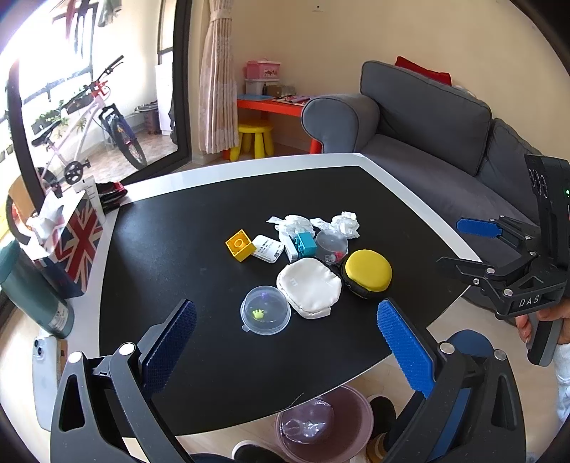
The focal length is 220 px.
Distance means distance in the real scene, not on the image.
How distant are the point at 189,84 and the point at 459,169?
1743 millimetres

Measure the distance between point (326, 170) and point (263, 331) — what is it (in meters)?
0.447

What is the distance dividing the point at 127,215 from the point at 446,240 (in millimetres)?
687

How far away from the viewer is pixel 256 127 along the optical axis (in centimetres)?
132.6

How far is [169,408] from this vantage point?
15.7 cm

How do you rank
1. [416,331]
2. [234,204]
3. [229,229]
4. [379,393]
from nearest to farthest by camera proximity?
[416,331]
[229,229]
[234,204]
[379,393]

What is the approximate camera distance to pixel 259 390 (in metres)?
0.190

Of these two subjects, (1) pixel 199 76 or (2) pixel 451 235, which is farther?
(1) pixel 199 76

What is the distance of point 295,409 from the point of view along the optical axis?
1.564ft

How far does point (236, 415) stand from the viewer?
0.167 m

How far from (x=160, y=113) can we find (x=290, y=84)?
141.6cm

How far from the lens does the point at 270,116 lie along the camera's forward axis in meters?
1.637

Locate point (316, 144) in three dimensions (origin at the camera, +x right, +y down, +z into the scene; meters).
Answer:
(0.161, -0.546, 1.134)

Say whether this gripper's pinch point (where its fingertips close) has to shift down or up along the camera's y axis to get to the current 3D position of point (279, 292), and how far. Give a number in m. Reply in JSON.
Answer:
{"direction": "down", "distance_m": 0.027}

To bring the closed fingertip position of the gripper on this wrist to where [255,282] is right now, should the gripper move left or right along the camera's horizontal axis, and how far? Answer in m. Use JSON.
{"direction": "left", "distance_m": 0.043}

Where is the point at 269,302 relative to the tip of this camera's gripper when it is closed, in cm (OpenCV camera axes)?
(-2.3, 4.1, 13.5)

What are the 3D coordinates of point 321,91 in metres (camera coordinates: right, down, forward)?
(0.246, -1.108, 1.322)

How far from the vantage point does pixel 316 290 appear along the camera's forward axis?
270 mm

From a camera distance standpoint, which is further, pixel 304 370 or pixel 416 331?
pixel 304 370

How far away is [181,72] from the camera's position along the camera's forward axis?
0.970 metres

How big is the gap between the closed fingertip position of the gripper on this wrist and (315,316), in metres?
0.135

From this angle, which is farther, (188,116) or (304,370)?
(188,116)

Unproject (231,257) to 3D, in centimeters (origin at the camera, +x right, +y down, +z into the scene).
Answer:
(-8.4, 2.3, 31.7)

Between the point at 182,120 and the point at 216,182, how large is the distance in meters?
1.181

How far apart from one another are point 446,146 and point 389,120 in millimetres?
349

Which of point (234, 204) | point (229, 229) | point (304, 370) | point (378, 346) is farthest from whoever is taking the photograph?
point (234, 204)

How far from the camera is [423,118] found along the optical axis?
0.848m
